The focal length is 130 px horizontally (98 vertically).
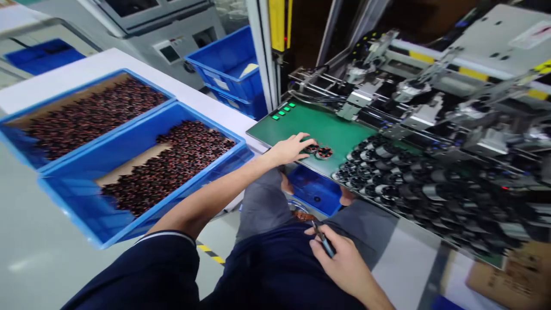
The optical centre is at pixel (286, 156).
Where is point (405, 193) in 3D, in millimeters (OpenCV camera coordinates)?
(306, 127, 348)

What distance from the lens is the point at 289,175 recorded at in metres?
1.260

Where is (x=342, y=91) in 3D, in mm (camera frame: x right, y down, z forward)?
(216, -340, 529)

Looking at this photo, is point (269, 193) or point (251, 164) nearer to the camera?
point (251, 164)

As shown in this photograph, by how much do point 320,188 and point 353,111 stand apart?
37.66 inches

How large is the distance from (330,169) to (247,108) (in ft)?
2.166

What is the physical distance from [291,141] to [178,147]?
0.434m

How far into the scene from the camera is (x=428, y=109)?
0.369 m

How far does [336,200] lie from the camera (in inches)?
45.07

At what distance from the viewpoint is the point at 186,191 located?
37.9cm

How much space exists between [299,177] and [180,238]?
3.467 ft

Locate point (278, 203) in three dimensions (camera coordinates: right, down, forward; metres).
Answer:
(-0.031, 0.240, 0.513)

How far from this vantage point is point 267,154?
0.371m

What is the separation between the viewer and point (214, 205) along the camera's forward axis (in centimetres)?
29.0

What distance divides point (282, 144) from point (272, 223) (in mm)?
343

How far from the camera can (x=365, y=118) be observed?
0.528 metres

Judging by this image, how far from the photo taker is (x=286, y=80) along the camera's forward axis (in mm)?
661

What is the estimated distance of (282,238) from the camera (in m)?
0.403

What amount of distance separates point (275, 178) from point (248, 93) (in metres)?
0.562
